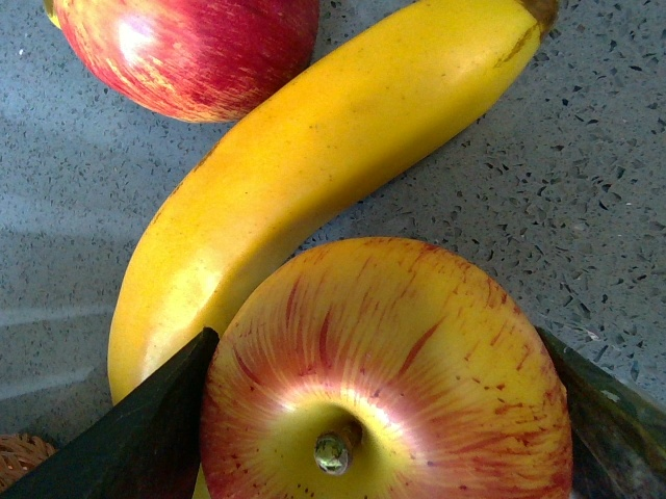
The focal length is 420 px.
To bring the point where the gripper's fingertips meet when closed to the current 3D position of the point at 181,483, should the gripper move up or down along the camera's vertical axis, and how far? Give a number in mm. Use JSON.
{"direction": "down", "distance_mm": 24}

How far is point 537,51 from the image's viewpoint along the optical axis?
0.12 metres

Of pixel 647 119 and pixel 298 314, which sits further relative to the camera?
pixel 647 119

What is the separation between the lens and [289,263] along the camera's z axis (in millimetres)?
81

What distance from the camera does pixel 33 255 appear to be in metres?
0.21

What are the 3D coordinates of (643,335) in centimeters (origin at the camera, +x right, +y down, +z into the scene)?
(8.0, 2.0, 10.5)

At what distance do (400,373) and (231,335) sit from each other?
32 millimetres

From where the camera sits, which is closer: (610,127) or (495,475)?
(495,475)

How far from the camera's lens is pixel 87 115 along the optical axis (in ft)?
0.65

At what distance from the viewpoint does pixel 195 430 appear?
87mm

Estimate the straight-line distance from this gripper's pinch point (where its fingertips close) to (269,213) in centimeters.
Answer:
4.1

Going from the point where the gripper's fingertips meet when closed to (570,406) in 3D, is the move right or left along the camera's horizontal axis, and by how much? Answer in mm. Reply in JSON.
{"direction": "right", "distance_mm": 40}

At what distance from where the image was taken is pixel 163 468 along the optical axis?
0.247 ft

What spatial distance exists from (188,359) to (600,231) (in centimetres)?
10.7

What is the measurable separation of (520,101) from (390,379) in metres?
0.10

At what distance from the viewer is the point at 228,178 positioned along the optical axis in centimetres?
10.9

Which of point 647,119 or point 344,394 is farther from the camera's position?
point 647,119

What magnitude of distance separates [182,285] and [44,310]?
0.459ft

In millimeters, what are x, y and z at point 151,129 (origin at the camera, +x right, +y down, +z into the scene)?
(-78, -55, 179)

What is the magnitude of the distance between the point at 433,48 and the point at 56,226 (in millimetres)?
197

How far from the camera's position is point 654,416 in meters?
0.07

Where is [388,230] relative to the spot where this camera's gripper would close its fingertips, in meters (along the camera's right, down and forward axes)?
(0.009, -0.029, 0.031)

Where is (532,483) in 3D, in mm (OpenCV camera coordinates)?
(30, 34, 61)

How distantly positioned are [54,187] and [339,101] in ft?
0.58

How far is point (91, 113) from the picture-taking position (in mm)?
196
